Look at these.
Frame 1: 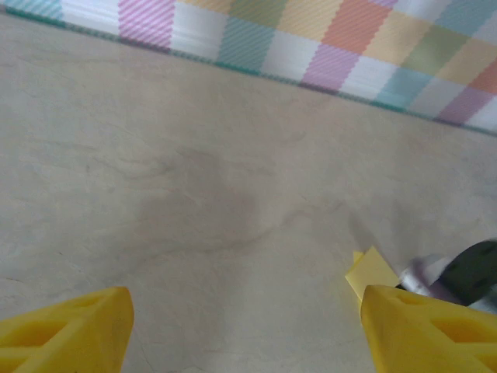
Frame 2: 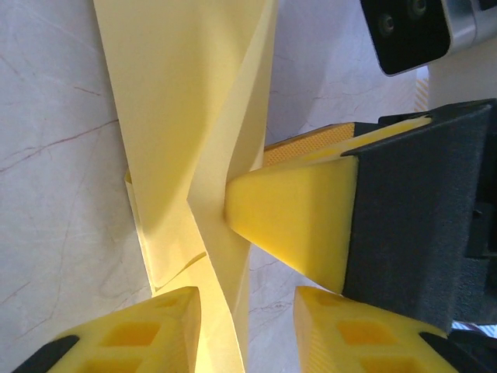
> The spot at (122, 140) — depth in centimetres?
Roughly 8.8 centimeters.
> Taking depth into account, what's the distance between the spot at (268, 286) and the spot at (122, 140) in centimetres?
Roughly 11.8 centimeters.
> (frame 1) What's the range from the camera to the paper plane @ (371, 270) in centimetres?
Roughly 40.6 centimeters.
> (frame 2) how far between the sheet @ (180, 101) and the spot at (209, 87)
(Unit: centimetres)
Roughly 1.3 centimeters.
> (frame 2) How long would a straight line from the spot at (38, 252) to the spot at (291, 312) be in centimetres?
Roughly 16.4 centimeters.
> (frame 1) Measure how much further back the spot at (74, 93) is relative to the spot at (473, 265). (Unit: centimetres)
Roughly 24.0 centimeters.
